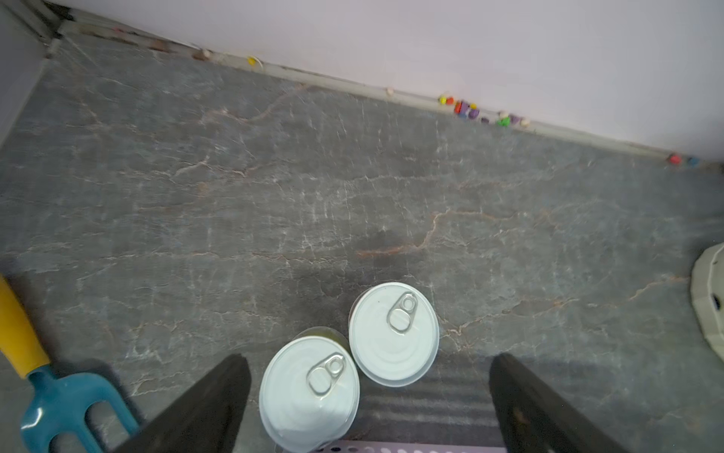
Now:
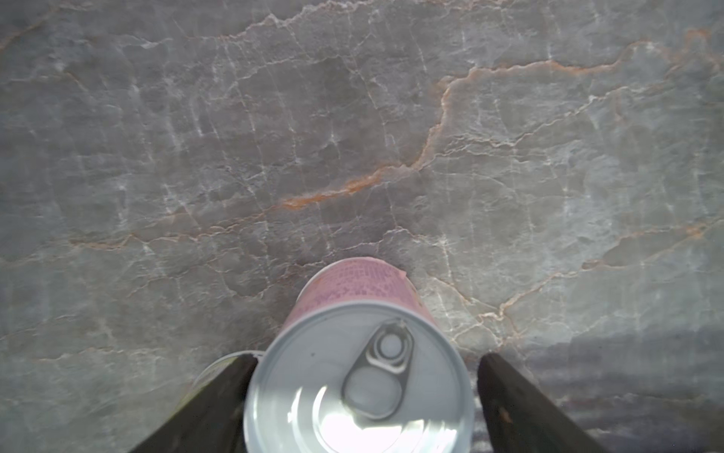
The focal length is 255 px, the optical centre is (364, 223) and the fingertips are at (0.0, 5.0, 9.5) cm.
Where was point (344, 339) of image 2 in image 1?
[391, 296]
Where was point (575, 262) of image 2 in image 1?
[498, 309]
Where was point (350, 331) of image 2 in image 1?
[394, 293]
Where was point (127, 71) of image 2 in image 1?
[301, 186]
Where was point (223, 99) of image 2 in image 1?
[339, 204]
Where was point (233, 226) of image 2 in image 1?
[331, 259]
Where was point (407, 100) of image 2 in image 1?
[418, 218]
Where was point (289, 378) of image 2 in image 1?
[370, 308]
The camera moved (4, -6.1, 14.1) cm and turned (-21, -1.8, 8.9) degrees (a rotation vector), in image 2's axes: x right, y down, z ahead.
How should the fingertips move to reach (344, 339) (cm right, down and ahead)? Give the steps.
Match in image 1: (391, 296)
Lens distortion: small
Corrected for the turn = (391, 296) rotated by (21, 1.8, -8.9) degrees = (402, 196)
Shift in y = 196 - 339 = -143 px
Pixels from centre = 196 - 223 = -27 px
Depth = (focal length · move down - pixels from centre · move ahead) / shift = (255 · (-6.1) - (-27) · 14.1) / (-143) = (-1555.5 - (-380.7)) / (-143) = -1174.8 / (-143) = 8.2 cm
Right of the camera ≈ -0.7 cm
Down from the camera ≈ 3.5 cm
From the fingertips = (right, down, depth) - fingertips = (-0.7, 3.5, 8.2) - (0.0, 5.0, 9.5) = (-0.7, -1.5, -1.3) cm
Between the fingers? no
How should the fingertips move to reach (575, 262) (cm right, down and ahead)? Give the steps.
Match in image 1: (498, 309)
Lens distortion: small, but non-square pixels can throw off triangulation
Estimated depth ≈ 14.6 cm
Right of the camera = (x - centre x) · depth / focal length = (575 - 364) · 14.6 / 255 = 12.1 cm
Down from the camera = (y - centre y) · depth / focal length = (262 - 223) · 14.6 / 255 = 2.2 cm
From the fingertips = (right, down, depth) - fingertips = (12.1, 2.2, 14.6) - (0.0, 5.0, 9.5) = (12.1, -2.8, 5.1) cm
Between the fingers? no
